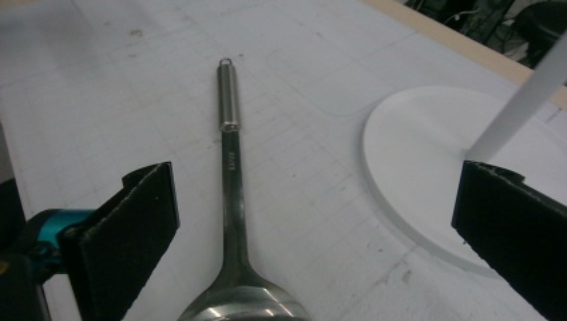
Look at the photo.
(1) Let me know the depth of pixel (173, 153). No need to be exact. Tell me briefly.
Solution: Pixel (173, 153) is at a depth of 272 mm.
(2) For this image, determine the depth of the ladle at (230, 166). No need to be exact. Use a full sentence.
Solution: The camera's distance to the ladle at (230, 166) comes out to 249 mm.
(3) What distance separates pixel (134, 59) from the camera? No need to be exact. Tell me briefly.
Solution: In camera coordinates, pixel (134, 59) has a depth of 361 mm.
(4) In terms of distance from the camera, does pixel (507, 146) exceed pixel (333, 39)?
Solution: no
(5) Tell me how far into the scene pixel (228, 178) sits, measured from the camera. No need to be exact. Tell me briefly.
Solution: Pixel (228, 178) is at a depth of 241 mm.
(6) Of pixel (474, 48) and pixel (408, 137), which has the smaller depth? Use a full sentence.
Solution: Comparing pixel (474, 48) and pixel (408, 137), the smaller distance from the camera belongs to pixel (408, 137).
